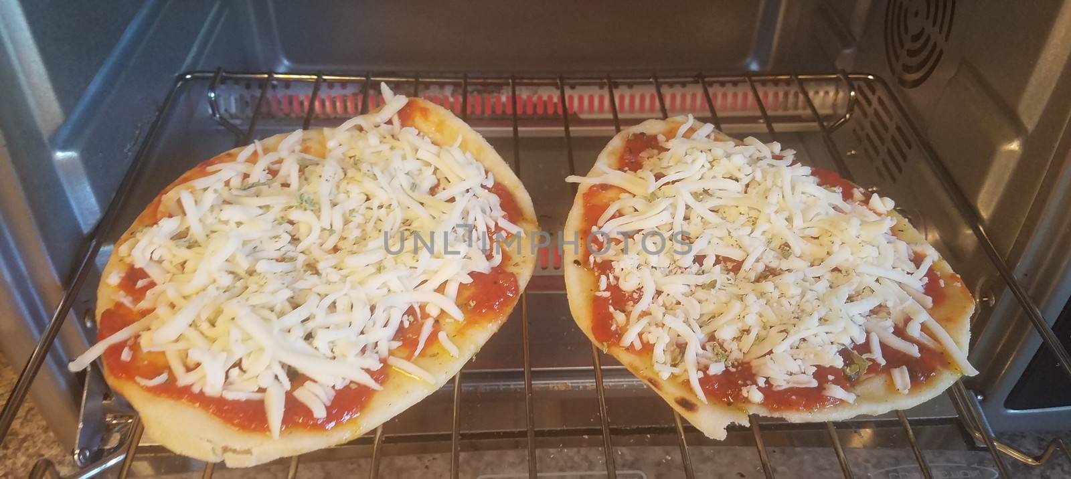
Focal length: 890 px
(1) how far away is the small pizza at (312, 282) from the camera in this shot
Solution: ~32.7 cm
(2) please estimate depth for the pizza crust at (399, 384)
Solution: ~31.9 cm
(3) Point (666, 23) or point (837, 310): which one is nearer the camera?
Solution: Point (837, 310)
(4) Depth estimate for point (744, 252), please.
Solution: ~35.1 cm
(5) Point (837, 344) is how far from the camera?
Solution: ~32.3 cm
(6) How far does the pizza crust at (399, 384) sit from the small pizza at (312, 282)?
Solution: ~5.0 cm
